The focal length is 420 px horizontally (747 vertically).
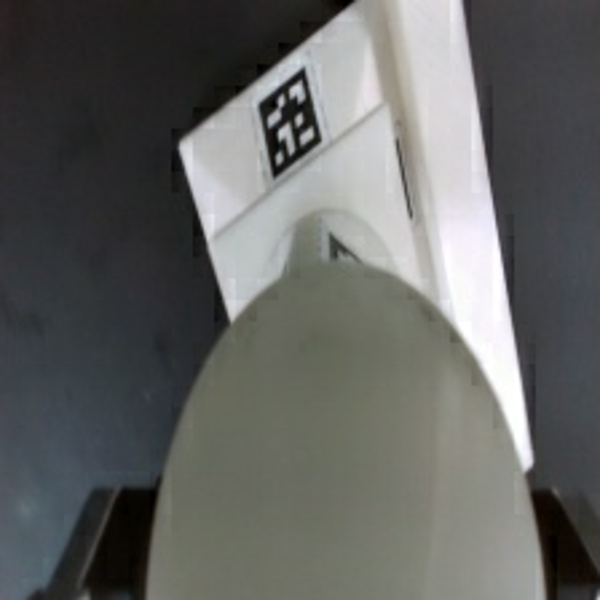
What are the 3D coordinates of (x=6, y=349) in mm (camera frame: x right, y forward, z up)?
(-135, 192, -14)

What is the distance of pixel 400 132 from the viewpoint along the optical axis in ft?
0.554

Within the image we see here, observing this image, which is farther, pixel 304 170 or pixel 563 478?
pixel 563 478

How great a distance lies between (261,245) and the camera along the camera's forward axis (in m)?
0.122

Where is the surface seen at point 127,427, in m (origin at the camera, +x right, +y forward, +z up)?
(-0.084, 0.201, -0.035)

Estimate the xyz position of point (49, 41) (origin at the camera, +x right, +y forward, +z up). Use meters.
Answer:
(-0.102, 0.169, 0.057)

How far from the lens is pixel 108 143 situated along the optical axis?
177 mm

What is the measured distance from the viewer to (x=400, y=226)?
124 millimetres

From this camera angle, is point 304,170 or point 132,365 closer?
point 304,170

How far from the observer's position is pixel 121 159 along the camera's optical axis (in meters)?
0.179

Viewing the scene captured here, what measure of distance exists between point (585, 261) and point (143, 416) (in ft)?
0.690

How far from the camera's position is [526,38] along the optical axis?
17.7 cm

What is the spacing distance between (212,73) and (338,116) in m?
0.054

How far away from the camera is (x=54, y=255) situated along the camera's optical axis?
185 millimetres

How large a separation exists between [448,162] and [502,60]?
4.9 cm

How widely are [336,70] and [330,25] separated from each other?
0.011 meters

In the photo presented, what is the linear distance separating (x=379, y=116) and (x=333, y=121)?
0.142ft

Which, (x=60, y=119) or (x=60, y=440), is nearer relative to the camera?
(x=60, y=119)

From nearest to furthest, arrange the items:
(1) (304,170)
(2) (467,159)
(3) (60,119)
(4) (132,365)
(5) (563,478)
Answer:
(1) (304,170) < (2) (467,159) < (3) (60,119) < (4) (132,365) < (5) (563,478)

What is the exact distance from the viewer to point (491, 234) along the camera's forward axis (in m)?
0.158

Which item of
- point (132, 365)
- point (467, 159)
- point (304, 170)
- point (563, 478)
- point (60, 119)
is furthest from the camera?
point (563, 478)

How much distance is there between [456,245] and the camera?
0.159 metres

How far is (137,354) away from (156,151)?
5.4cm
